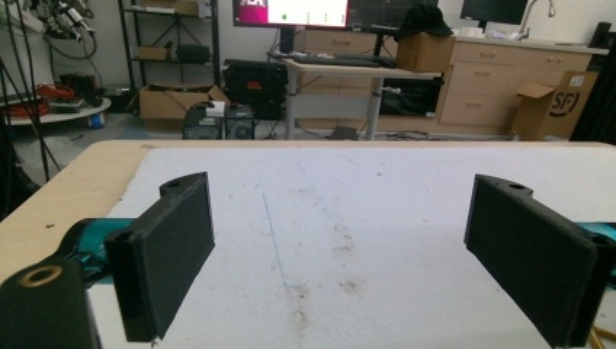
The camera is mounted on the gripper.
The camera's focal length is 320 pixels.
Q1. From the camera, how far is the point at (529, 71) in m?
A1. approx. 2.867 meters

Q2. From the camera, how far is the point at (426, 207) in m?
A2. approx. 0.321 meters

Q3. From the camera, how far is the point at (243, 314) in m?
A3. approx. 0.186 meters

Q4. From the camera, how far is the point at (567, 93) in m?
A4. approx. 2.524 meters

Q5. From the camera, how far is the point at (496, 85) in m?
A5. approx. 2.881 meters

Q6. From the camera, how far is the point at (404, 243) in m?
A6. approx. 0.262 meters

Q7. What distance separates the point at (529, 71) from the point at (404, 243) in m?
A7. approx. 3.403 meters

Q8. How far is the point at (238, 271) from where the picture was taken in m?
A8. approx. 0.218 meters

